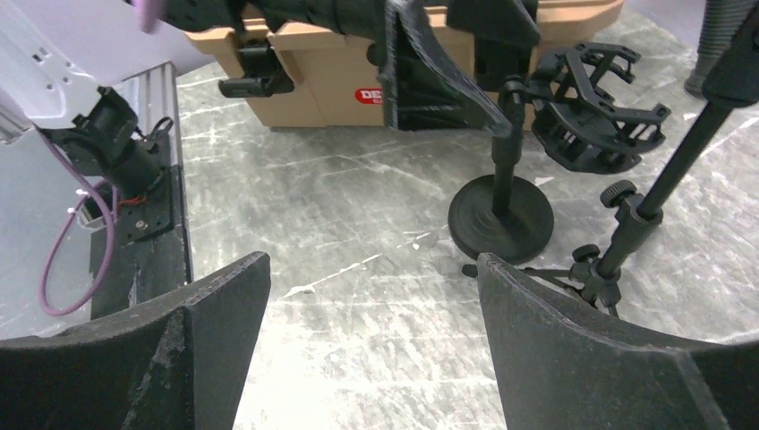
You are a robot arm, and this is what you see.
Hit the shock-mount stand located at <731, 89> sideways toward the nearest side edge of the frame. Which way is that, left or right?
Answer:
right
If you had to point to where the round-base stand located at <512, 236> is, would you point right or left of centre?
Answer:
right
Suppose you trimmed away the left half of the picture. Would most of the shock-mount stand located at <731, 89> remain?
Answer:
yes
